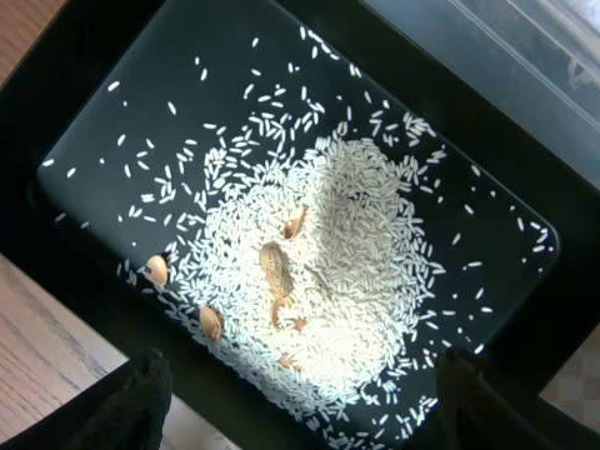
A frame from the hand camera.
What is the depth value of the point at x=345, y=205? Give it in centimeters. Round it. Return JSON.
Answer: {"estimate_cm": 21}
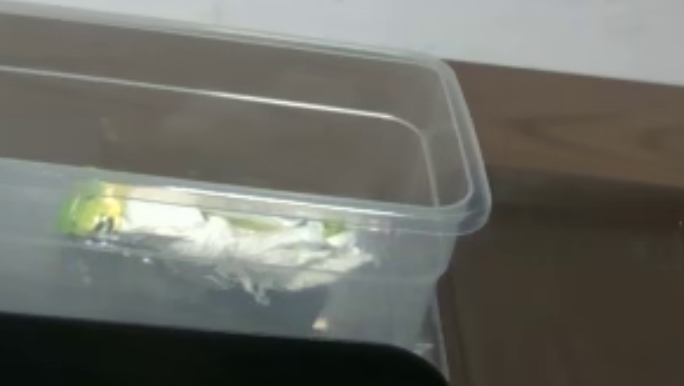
What is the depth value of the point at x=259, y=156? Give it in centimeters. Round it. Return JSON.
Answer: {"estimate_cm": 39}
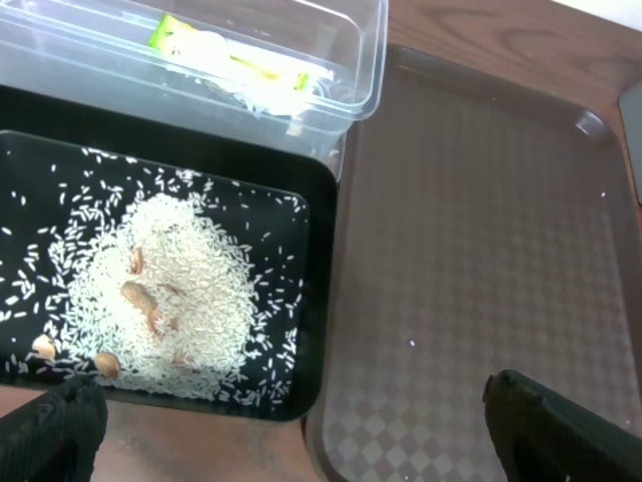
What is the depth value of the point at x=615, y=359? Give it in centimeters. Round it. Return JSON.
Answer: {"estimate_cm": 39}
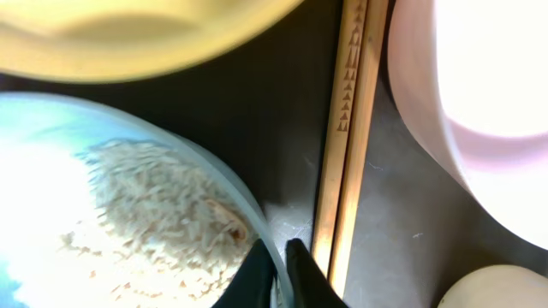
What is the depth value of the point at x=466, y=22? Give it in centimeters. Round it. Return JSON.
Answer: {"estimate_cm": 10}
